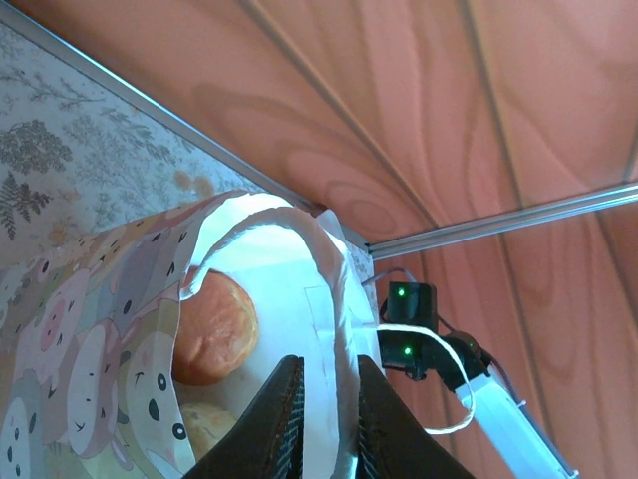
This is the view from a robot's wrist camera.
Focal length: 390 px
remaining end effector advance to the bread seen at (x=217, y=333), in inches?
About 6.1 inches.
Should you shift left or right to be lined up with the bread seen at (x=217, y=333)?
Left.
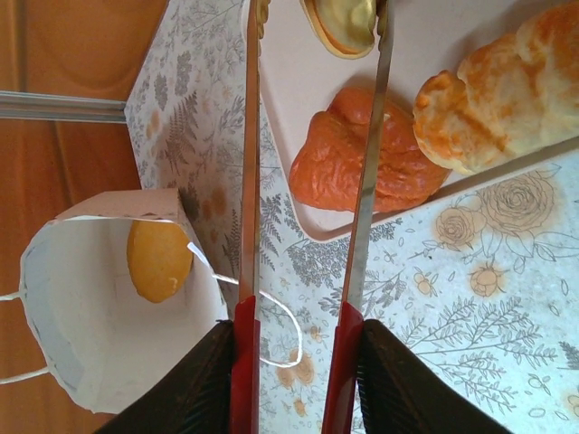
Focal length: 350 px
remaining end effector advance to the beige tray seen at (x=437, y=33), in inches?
About 7.4 inches.
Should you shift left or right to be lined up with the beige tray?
Right.
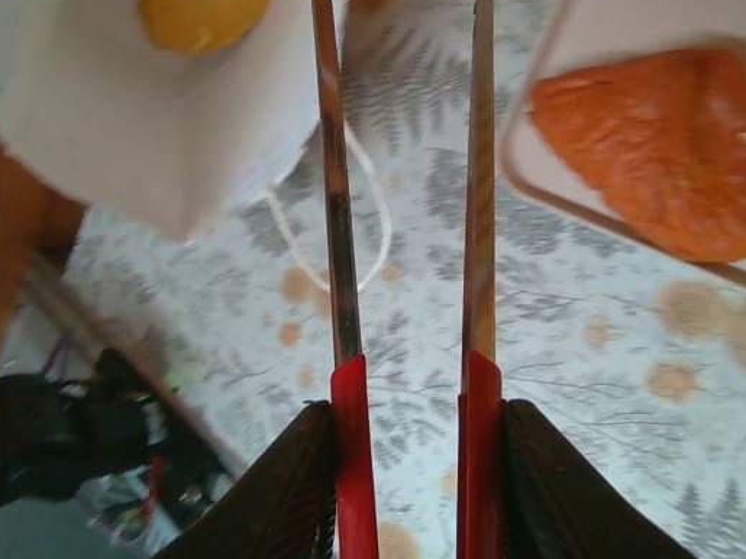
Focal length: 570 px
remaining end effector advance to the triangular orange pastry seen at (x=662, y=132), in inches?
About 7.5 inches.
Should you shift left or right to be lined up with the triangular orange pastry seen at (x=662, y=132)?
Right.
